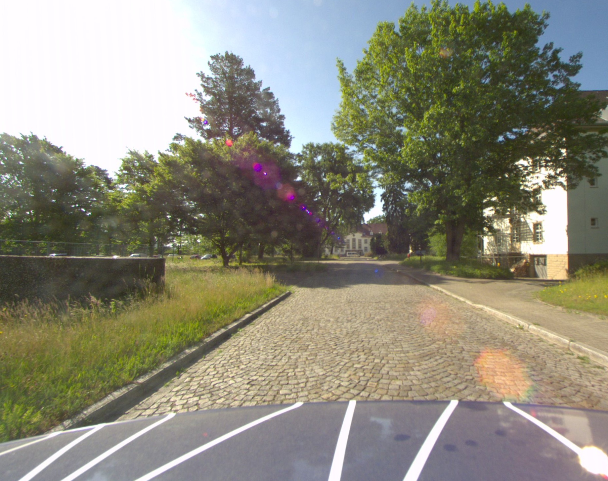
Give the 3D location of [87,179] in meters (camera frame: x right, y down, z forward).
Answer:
(-18.20, -5.19, 29.87)

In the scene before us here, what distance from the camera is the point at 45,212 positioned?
27.5 metres

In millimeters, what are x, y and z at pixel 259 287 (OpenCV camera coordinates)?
(-1520, 1738, 11529)

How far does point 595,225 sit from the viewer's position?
22066mm

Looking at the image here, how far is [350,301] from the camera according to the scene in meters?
9.70

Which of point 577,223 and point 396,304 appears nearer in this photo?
point 396,304

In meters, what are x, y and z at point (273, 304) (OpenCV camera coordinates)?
(-0.86, 2.03, 9.81)

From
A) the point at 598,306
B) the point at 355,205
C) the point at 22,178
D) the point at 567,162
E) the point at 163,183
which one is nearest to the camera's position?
the point at 598,306

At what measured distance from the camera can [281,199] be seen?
2263 cm

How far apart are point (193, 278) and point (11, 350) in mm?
6691

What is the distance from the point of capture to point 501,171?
1780 cm

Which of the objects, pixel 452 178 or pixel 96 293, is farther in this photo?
pixel 452 178

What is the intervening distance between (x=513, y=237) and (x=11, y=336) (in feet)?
128

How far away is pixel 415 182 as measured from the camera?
24341mm

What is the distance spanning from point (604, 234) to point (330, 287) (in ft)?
84.1

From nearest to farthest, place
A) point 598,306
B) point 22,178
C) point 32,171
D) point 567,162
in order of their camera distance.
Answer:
point 598,306
point 567,162
point 32,171
point 22,178

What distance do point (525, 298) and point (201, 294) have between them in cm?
1044

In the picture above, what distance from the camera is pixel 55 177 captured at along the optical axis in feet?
89.2

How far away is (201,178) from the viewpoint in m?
26.0

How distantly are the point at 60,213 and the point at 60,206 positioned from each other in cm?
61

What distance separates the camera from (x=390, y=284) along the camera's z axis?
46.5ft

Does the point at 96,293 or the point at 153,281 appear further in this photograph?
the point at 153,281

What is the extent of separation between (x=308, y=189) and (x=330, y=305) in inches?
717
